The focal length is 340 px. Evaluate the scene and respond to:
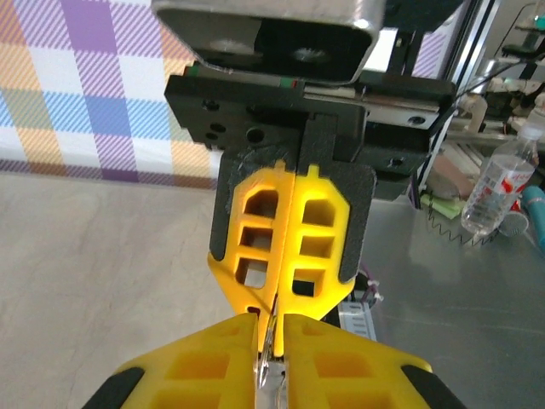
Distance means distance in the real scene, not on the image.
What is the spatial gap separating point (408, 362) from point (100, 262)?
0.575m

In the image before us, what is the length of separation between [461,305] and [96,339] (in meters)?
0.548

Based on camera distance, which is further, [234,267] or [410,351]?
[410,351]

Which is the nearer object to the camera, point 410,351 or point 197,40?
point 197,40

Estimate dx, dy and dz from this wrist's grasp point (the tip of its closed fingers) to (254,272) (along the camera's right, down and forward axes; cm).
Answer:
(-0.6, -1.1, 3.0)

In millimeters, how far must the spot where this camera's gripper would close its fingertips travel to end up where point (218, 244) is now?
35

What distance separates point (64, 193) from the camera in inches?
27.03

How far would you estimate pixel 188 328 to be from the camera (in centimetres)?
46.4

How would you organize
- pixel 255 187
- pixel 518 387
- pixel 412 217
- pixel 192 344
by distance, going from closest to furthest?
1. pixel 192 344
2. pixel 255 187
3. pixel 518 387
4. pixel 412 217

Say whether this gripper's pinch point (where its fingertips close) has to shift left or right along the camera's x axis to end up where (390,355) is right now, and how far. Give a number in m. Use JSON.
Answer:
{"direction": "right", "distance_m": 0.024}

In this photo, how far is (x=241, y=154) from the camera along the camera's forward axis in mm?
114

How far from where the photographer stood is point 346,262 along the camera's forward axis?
11.1 cm

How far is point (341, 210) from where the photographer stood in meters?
0.110

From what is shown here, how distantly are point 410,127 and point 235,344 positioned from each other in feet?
0.348

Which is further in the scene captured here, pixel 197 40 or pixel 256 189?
pixel 256 189

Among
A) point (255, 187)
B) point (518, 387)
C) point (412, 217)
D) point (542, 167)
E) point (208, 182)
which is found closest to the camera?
point (255, 187)

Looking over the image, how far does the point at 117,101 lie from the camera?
0.708 meters

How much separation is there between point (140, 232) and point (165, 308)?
0.184 m

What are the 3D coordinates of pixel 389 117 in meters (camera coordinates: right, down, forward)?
(0.045, -0.032, 0.122)

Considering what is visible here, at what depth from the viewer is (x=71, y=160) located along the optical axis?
0.796m

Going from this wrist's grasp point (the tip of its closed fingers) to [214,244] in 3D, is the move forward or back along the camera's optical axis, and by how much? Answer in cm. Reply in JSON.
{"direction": "forward", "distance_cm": 2.1}

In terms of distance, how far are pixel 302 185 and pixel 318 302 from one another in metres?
0.039

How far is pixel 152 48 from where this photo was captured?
0.642m

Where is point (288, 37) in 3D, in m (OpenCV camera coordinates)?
(0.005, -0.038, 0.075)

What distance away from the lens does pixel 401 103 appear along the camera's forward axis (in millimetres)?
118

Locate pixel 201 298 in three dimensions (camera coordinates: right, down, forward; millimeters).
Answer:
(-101, 141, 508)
